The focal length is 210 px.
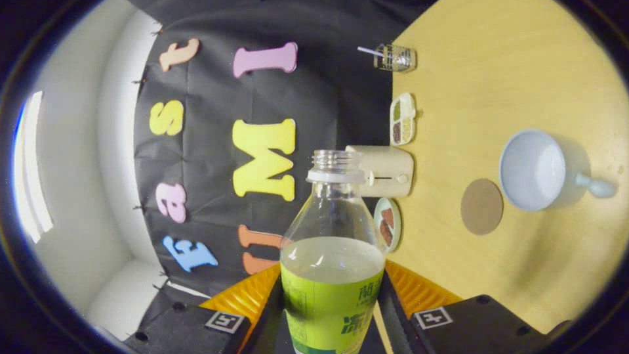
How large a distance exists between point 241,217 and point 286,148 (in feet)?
1.429

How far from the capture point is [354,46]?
670mm

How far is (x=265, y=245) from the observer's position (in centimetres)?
96.1

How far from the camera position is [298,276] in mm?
99

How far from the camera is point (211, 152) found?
87.7cm

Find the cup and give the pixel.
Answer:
[533, 169]

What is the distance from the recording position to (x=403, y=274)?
10.7cm

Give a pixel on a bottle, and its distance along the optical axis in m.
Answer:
(330, 289), 0.093 m

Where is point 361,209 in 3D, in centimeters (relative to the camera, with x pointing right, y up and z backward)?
(2.6, -2.0, -11.4)

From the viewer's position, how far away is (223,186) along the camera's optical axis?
91.5cm

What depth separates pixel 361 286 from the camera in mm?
95

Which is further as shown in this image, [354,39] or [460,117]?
[354,39]

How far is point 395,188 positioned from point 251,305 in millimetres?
543

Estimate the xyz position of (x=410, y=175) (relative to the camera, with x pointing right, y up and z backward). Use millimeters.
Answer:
(267, 4, -544)

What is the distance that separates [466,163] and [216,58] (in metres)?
1.038

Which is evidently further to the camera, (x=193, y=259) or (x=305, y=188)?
(x=193, y=259)

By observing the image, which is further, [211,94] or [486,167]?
[211,94]

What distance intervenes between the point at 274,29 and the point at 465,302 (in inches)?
40.40

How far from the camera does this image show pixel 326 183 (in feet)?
0.368
